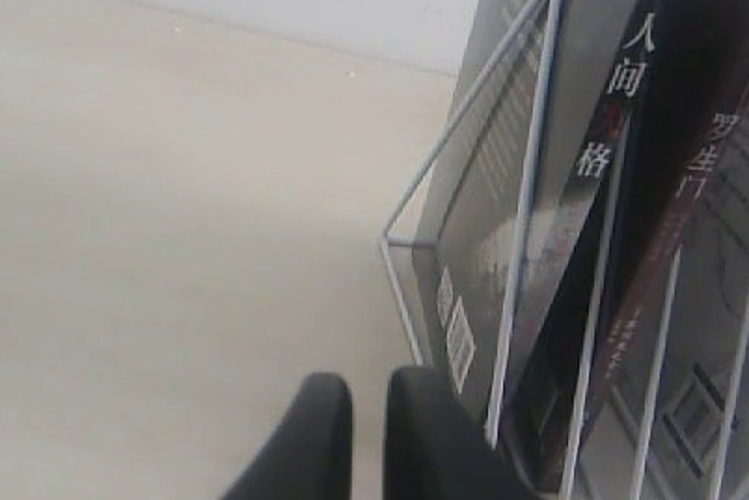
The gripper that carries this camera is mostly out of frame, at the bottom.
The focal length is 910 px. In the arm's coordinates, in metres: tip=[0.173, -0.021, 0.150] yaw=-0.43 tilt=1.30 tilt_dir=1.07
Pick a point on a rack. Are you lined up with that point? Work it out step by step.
Rack: pixel (619, 497)
Spot straight below the gripper: below the image
Error right in the image ≈ 0.153 m
Error up in the image ≈ 0.161 m
Image right, in the arm's axes = (cos(yaw), sin(yaw)) = (cos(-0.43), sin(-0.43)) = (0.909, -0.417)
Image up, in the arm's axes = (-sin(yaw), cos(yaw)) = (0.417, 0.909)
Move = error right × image right + error up × image up = 0.153 × (0.909, -0.417) + 0.161 × (0.417, 0.909) = (0.206, 0.083) m
Goal = tip + move = (0.173, -0.021) + (0.206, 0.083) = (0.379, 0.062) m
Distance to move = √(0.206² + 0.083²) = 0.222 m
Lined up (within 0.02 m)? 0.222 ≥ 0.02, so no
